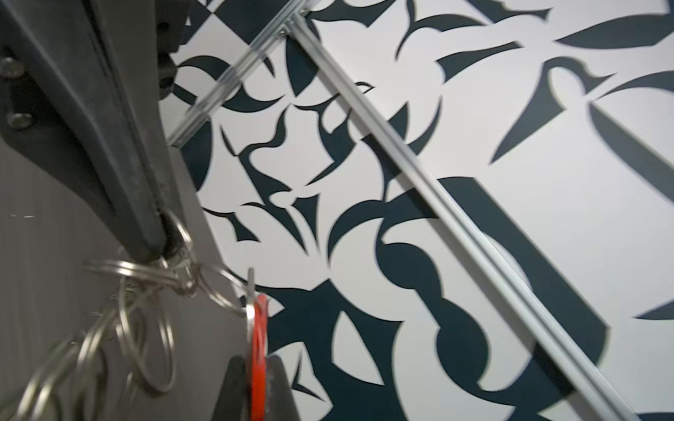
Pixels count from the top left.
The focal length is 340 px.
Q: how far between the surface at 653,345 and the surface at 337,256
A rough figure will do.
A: About 15 inches
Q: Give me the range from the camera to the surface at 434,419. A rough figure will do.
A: About 23 inches
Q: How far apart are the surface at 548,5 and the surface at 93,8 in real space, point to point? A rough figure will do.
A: About 27 inches
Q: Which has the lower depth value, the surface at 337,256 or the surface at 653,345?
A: The surface at 653,345
